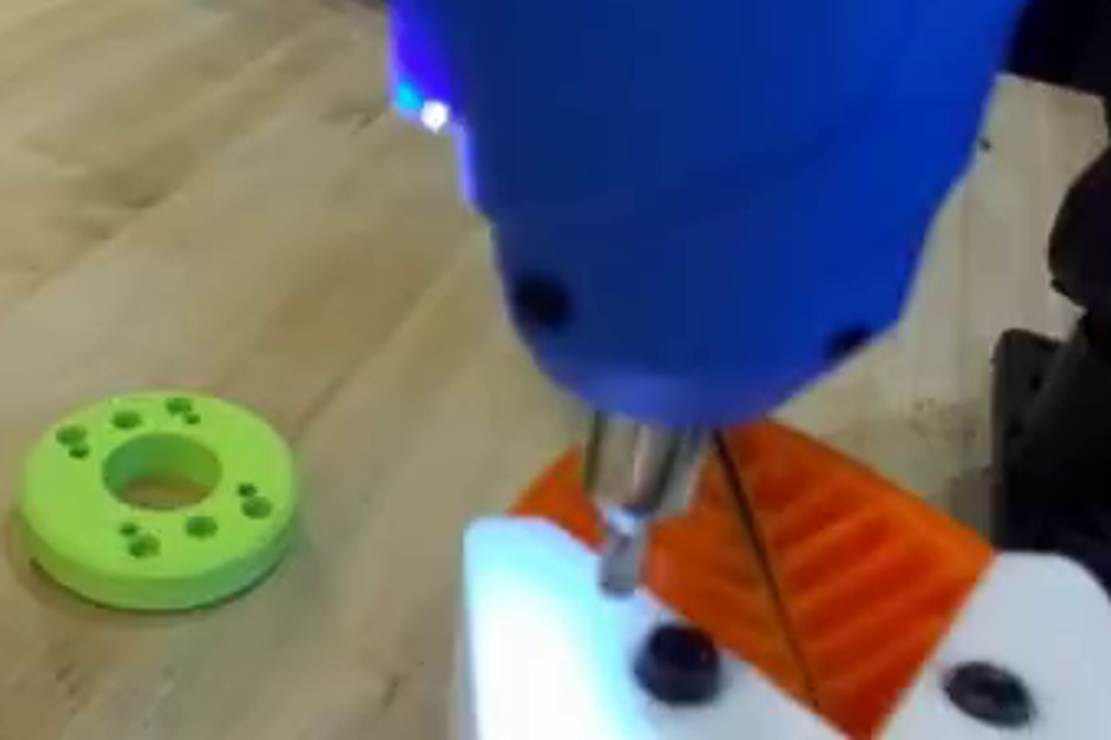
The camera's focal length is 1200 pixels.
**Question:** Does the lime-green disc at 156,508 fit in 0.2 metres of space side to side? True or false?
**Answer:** true

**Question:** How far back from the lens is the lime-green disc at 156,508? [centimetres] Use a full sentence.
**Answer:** The camera is separated from the lime-green disc at 156,508 by 39.6 centimetres.

